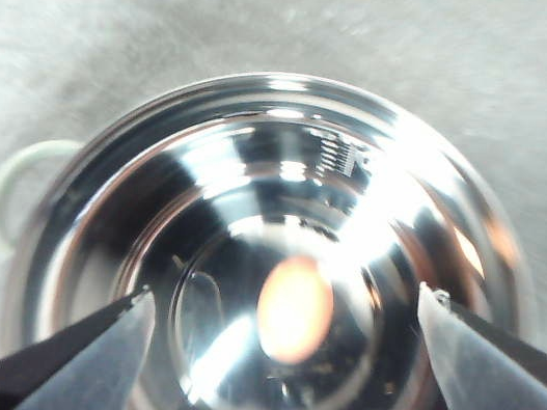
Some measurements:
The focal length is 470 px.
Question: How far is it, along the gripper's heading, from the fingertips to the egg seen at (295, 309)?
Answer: About 120 millimeters.

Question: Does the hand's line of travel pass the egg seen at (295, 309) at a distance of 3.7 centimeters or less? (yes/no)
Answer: No.

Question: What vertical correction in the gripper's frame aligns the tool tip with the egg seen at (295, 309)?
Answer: Down by 82 millimeters.

